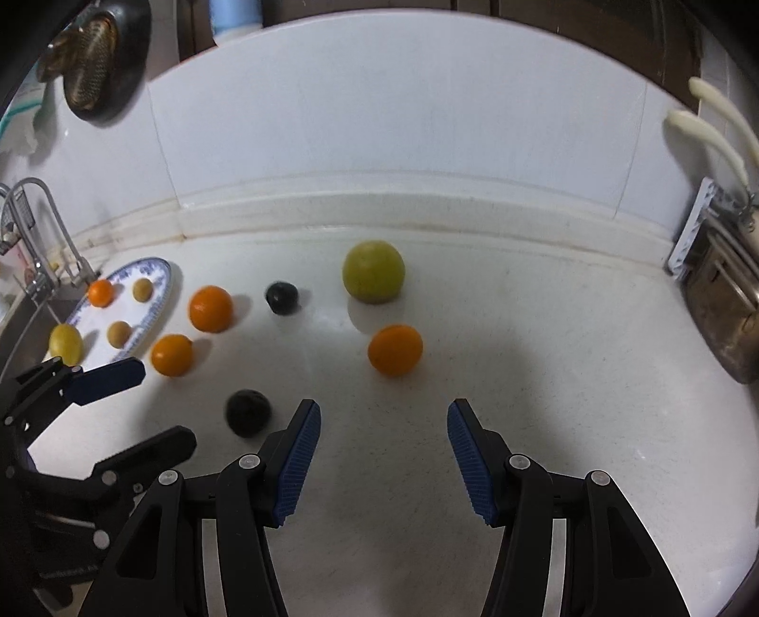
<question>Confirm or deny: the small orange seen at (393,352) is wider than 0.7 inches.</question>
<answer>yes</answer>
<question>Report the depth value at the small dark purple fruit seen at (249,410). Measure in inches.</question>
<answer>5.9 inches</answer>
<question>Does the yellow-green fruit seen at (373,268) measure less than 2.6 inches from side to side?</question>
<answer>yes</answer>
